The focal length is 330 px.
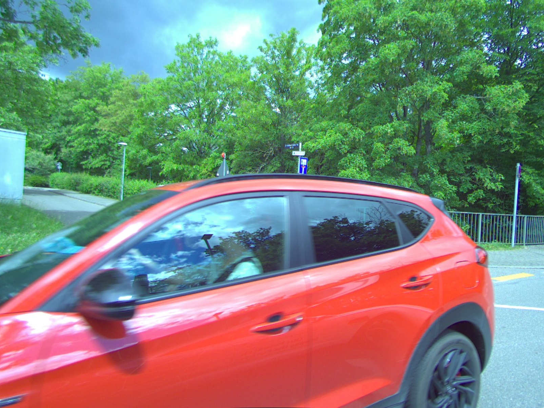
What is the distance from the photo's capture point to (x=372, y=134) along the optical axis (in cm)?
1368

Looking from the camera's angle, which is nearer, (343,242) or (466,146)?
(343,242)

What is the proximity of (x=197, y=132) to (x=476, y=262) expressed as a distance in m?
25.9

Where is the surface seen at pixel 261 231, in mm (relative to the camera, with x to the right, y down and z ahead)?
(-49, 127, 1642)

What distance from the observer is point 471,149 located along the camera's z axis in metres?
14.8

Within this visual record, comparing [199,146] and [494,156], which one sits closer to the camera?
[494,156]

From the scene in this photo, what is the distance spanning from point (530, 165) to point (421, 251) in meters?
17.5

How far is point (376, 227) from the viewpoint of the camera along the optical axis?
1.99m

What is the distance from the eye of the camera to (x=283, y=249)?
2934 mm

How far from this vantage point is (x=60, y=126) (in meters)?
48.4

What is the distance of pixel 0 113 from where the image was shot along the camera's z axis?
2162 centimetres

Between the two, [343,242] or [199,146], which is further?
[199,146]

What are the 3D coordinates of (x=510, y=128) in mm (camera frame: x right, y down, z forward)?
(9685, -2962, 13548)

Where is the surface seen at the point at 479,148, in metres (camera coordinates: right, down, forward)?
(11.21, -2.90, 17.99)

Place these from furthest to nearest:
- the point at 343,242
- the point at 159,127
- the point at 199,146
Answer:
1. the point at 199,146
2. the point at 159,127
3. the point at 343,242

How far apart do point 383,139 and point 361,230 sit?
11.9 m

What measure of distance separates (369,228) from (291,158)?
68.6 feet

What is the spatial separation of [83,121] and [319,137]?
40.9 meters

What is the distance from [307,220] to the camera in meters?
2.13

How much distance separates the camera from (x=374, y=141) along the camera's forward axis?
1262 cm

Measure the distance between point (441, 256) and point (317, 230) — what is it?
0.83 metres

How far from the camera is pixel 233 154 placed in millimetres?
22926

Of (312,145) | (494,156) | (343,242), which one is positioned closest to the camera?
(343,242)
